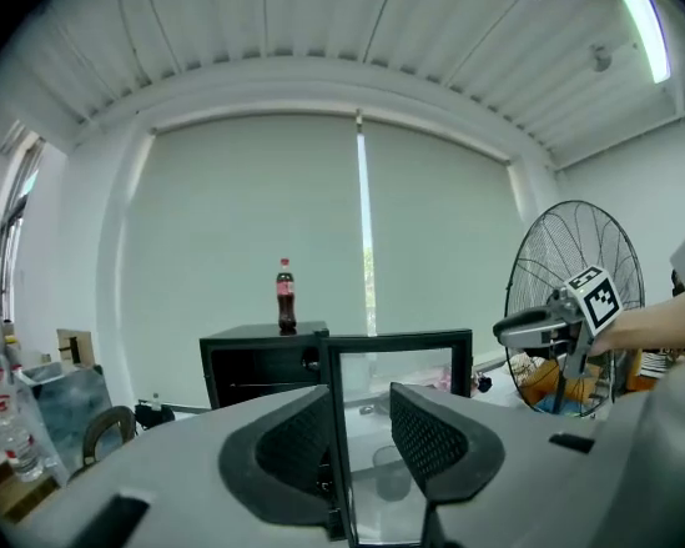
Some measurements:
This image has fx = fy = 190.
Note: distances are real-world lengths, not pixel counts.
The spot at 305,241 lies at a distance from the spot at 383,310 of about sixty-five centimetres.
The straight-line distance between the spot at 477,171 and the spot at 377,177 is one hundred eight centimetres.
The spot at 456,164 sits one hundred forty-one centimetres from the camera.
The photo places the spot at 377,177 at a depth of one hundred twenty-six centimetres.
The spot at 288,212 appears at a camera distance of one hundred thirteen centimetres.
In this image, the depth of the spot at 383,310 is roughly one hundred fifteen centimetres.
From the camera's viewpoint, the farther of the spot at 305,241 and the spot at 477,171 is the spot at 477,171.
